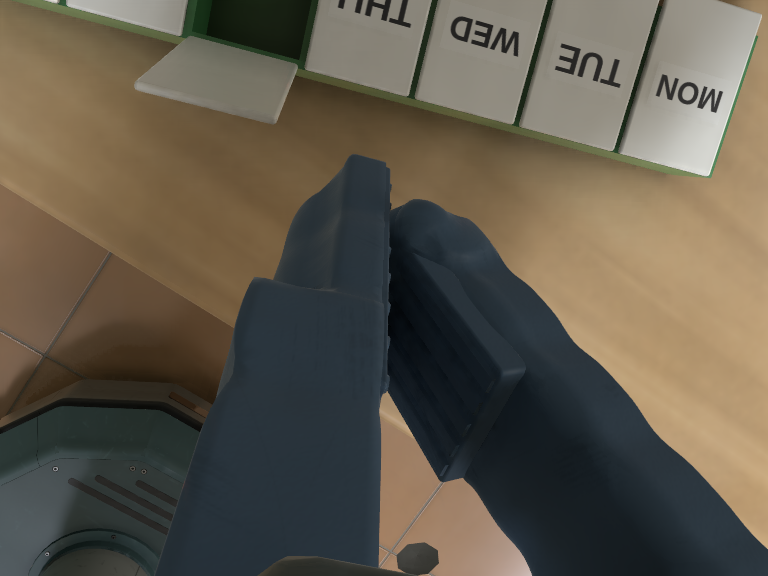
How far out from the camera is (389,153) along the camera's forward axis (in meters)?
0.200

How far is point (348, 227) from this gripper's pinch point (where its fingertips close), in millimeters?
37

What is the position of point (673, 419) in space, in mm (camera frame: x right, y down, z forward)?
(101, 46, 230)

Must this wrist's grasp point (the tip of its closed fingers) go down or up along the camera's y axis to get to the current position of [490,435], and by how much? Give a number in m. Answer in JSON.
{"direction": "down", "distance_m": 0.038}

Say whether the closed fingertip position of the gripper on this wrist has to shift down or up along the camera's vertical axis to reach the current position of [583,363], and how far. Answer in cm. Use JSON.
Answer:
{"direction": "down", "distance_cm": 2.6}

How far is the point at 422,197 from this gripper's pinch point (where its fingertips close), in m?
0.058

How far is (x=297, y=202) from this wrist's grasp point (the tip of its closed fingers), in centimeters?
5.7

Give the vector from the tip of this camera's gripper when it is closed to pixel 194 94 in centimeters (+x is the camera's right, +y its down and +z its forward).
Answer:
(-3.5, -2.4, -2.1)

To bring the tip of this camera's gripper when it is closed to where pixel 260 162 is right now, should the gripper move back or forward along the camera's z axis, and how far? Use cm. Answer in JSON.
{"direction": "forward", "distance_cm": 4.7}

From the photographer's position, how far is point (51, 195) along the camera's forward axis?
19.3cm

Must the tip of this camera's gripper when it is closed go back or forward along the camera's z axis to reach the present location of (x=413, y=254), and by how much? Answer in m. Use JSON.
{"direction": "back", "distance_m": 0.032}

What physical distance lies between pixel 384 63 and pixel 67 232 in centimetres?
98.4

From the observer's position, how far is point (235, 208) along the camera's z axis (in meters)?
0.199

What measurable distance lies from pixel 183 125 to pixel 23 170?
4.8 centimetres

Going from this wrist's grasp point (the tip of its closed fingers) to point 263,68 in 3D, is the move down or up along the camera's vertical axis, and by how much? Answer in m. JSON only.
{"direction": "up", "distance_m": 0.038}

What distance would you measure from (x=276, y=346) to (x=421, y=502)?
1.169 m

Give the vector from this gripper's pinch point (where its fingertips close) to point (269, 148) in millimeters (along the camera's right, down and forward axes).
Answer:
(-32, -28, 46)

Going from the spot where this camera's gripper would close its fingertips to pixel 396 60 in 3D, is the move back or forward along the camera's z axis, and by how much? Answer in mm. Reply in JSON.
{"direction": "forward", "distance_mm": 21}

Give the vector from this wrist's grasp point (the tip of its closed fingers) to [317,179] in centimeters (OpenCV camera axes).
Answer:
(-1.8, -1.9, 4.9)

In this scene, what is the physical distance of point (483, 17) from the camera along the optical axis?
17.1cm
